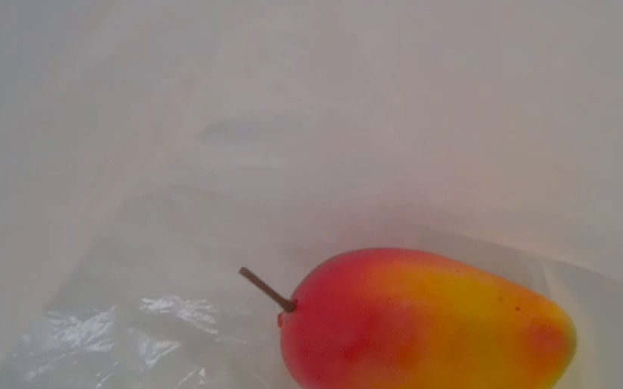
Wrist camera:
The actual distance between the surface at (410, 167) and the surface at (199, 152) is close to 8.7 cm.
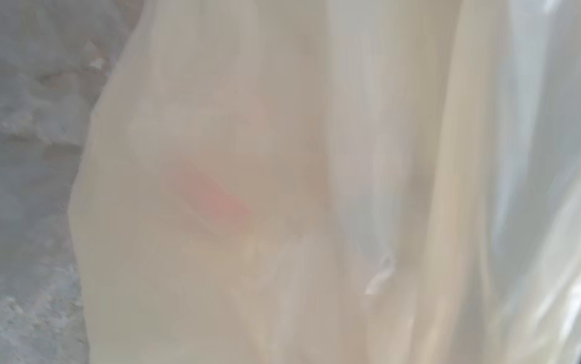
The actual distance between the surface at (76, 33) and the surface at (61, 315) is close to 13.8 cm.
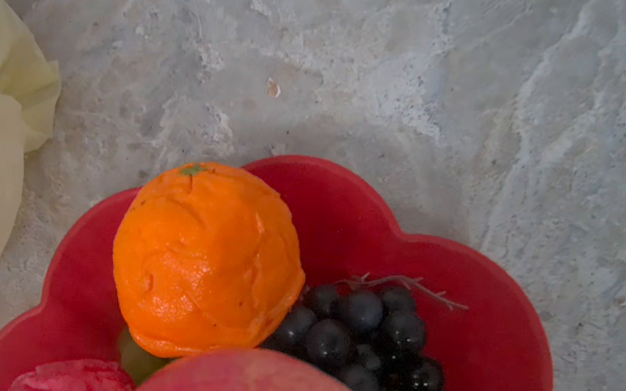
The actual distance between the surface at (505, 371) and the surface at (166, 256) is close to 13.9 cm.
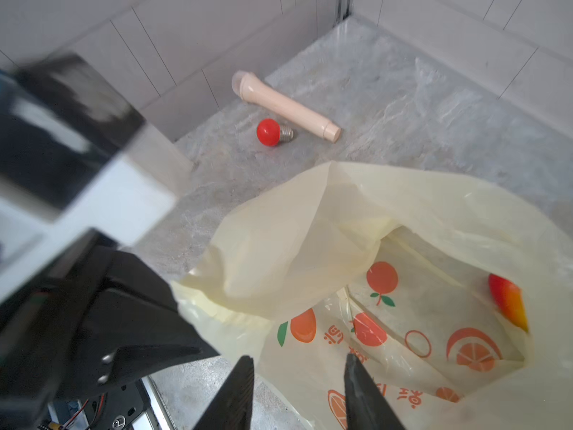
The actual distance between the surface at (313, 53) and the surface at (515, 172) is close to 43.9 cm.
